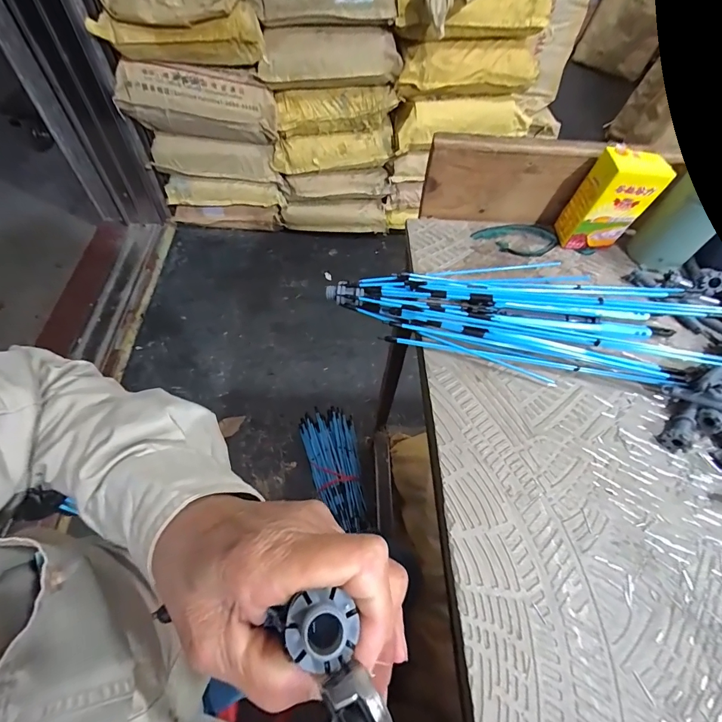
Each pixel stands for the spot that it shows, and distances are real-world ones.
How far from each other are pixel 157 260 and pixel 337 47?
2.963 feet

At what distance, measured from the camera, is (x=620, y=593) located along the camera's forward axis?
0.279 m

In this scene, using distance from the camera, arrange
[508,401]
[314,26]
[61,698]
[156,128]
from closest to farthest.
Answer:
[61,698], [508,401], [314,26], [156,128]

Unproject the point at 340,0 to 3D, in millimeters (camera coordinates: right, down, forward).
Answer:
(-55, -969, 1030)

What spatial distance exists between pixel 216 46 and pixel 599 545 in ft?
4.495

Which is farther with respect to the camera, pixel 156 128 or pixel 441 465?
pixel 156 128

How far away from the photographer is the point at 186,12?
976 mm

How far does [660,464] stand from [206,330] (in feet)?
4.083

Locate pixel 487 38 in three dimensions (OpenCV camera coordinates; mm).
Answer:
(358, -914, 1086)

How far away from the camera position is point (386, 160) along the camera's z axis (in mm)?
1318

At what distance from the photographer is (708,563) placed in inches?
11.53

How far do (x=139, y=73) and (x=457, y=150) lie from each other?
45.47 inches

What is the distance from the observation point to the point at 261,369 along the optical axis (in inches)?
46.85

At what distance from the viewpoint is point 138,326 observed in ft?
4.158

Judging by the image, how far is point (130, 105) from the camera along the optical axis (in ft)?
3.726

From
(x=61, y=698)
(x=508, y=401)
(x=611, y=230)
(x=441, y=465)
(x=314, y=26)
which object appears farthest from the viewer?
(x=314, y=26)

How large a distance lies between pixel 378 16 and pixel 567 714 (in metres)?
1.453

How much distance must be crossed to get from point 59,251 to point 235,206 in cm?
76.4

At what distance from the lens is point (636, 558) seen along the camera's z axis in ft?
0.958

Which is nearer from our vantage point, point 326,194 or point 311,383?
point 311,383

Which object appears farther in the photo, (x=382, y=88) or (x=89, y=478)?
(x=382, y=88)

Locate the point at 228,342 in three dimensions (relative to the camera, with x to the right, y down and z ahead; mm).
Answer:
(-434, -61, 1251)

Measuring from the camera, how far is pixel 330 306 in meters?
1.350
